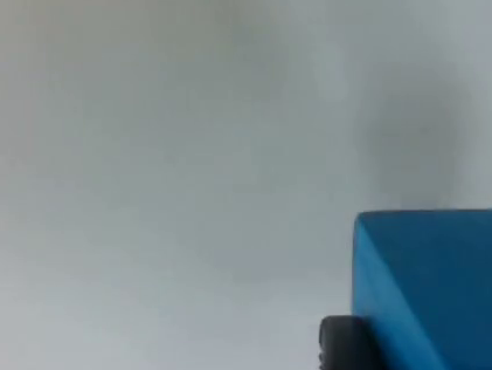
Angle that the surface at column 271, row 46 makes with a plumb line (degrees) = 90°
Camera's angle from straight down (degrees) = 23°
